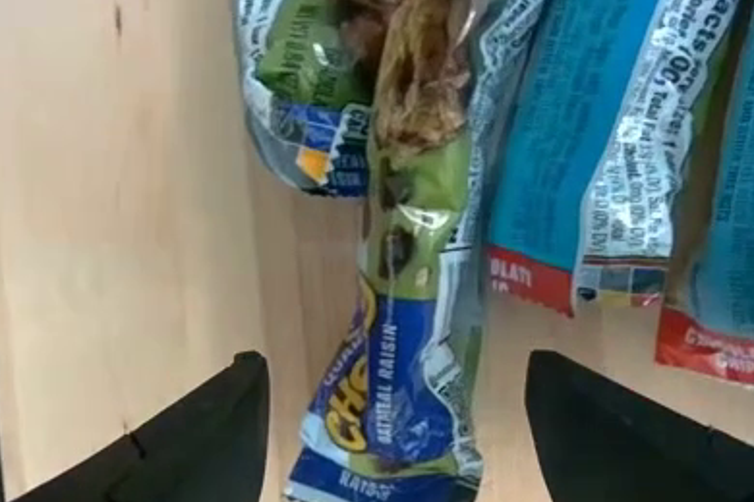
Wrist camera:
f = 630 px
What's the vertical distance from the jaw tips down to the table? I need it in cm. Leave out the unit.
1.8

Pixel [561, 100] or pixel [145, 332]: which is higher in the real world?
pixel [561, 100]

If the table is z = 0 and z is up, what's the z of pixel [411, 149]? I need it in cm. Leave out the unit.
3.1

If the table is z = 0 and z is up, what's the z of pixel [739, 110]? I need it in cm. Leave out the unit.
1.8

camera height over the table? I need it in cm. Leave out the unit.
12.6

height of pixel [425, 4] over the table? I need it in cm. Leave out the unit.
3.1

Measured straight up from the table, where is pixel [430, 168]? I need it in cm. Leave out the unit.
3.1

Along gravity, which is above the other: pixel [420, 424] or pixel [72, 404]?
pixel [420, 424]

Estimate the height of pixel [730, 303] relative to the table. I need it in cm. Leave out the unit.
1.7

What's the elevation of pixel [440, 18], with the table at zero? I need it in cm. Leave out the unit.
3.2

